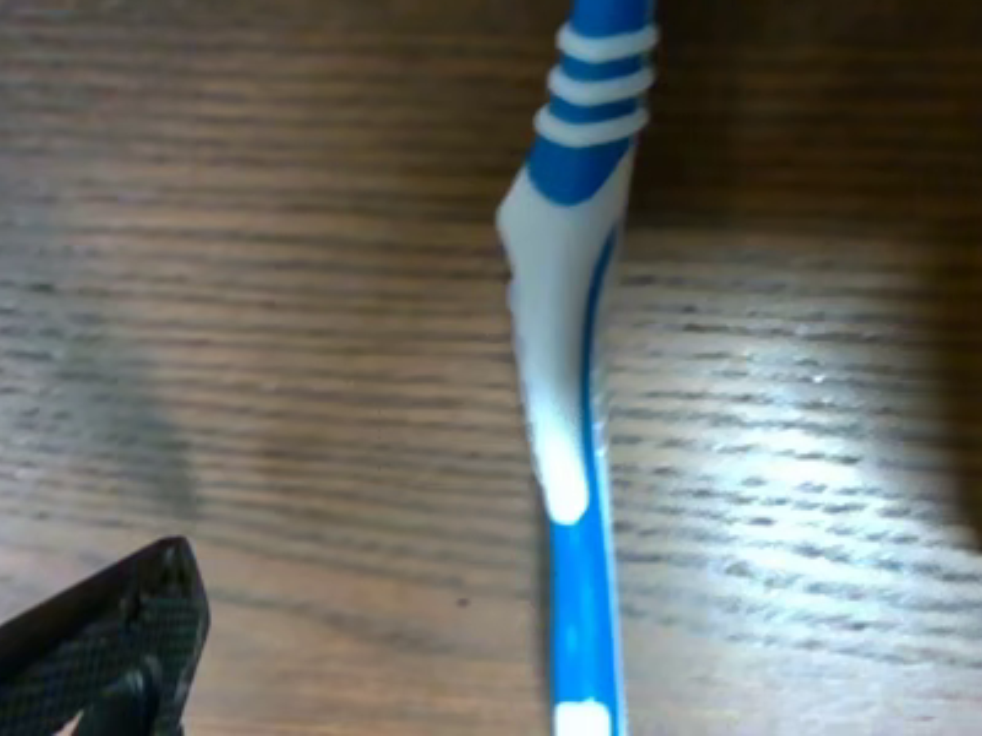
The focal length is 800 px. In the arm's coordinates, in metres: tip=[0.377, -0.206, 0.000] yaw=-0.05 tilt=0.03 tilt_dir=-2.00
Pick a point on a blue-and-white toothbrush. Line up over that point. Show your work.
Blue-and-white toothbrush: at (558, 217)
Spot straight below the gripper: (580, 577)
Offset right in the picture ≈ -0.002 m
Offset up in the picture ≈ 0.048 m
Picture right, in the arm's axes = (cos(yaw), sin(yaw)) = (cos(-0.05), sin(-0.05)) = (0.999, -0.050)
Picture up, in the arm's axes = (-sin(yaw), cos(yaw)) = (0.050, 0.999)
Move = offset right * picture right + offset up * picture up = -0.002 * (0.999, -0.050) + 0.048 * (0.050, 0.999) = (0.000, 0.048) m
Goal = tip + move = (0.377, -0.206) + (0.000, 0.048) = (0.377, -0.158) m
Length of the move = sqrt(0.000^2 + 0.048^2) = 0.048 m
Already lined up (within 0.02 m)? 0.048 >= 0.02, so no
